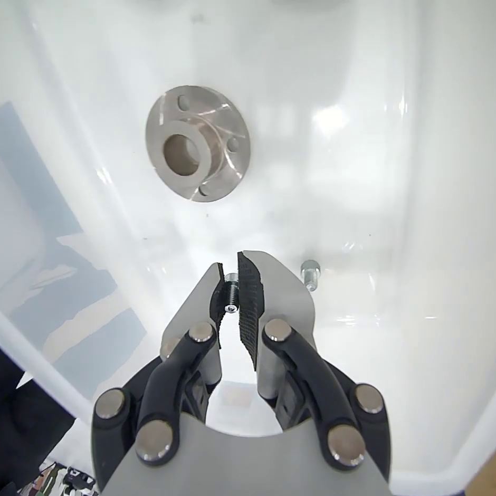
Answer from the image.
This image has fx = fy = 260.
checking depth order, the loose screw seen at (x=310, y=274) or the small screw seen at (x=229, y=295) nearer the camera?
the small screw
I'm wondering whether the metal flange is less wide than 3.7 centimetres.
no
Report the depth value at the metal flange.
11.1 centimetres
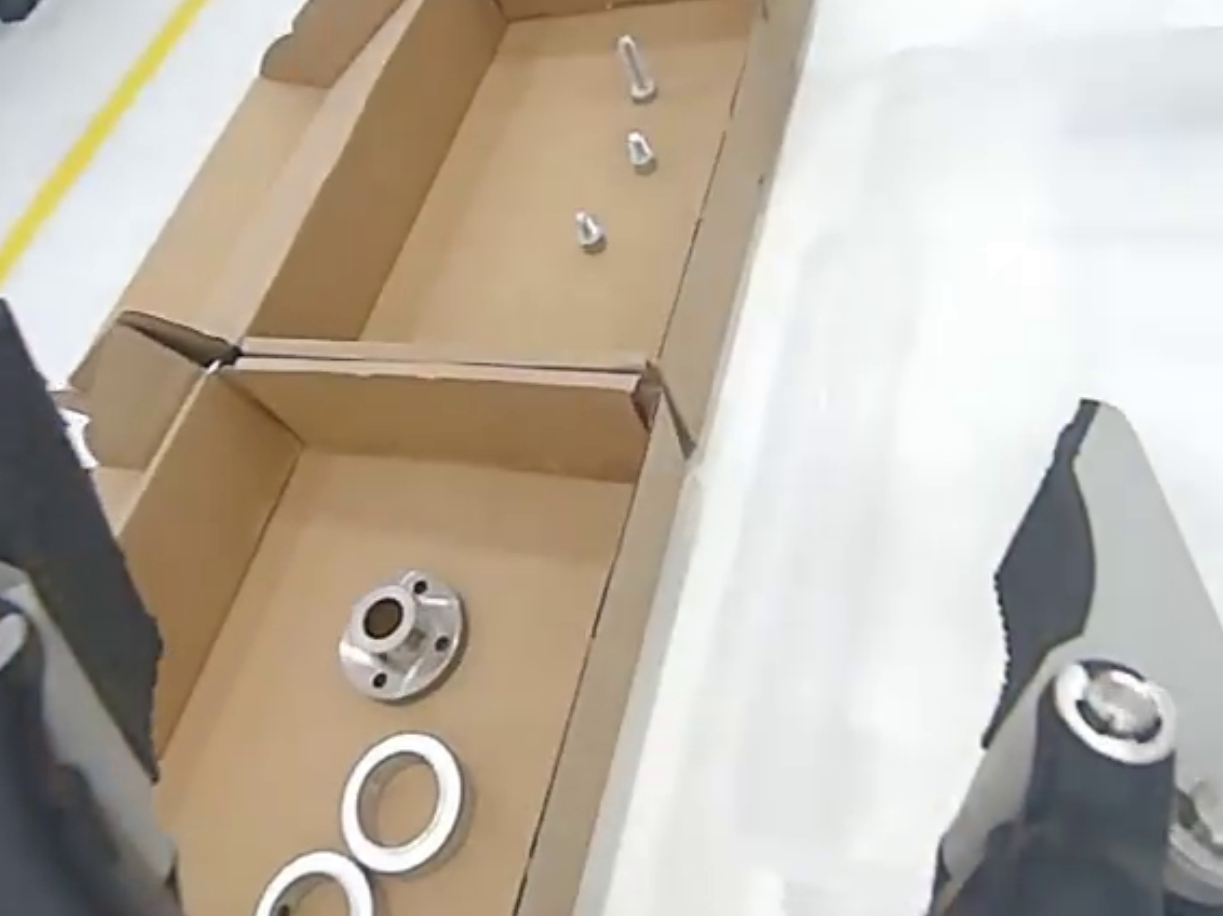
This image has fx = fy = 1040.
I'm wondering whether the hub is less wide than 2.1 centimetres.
no
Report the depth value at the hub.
41.4 centimetres
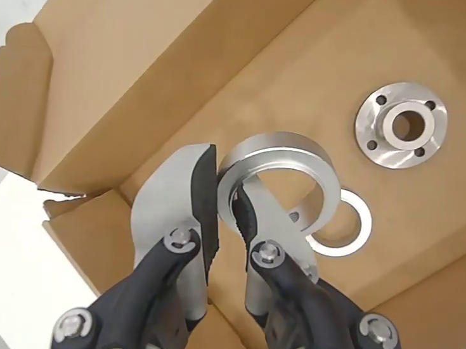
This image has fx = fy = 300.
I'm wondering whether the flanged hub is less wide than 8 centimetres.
yes
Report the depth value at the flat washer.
20.7 centimetres
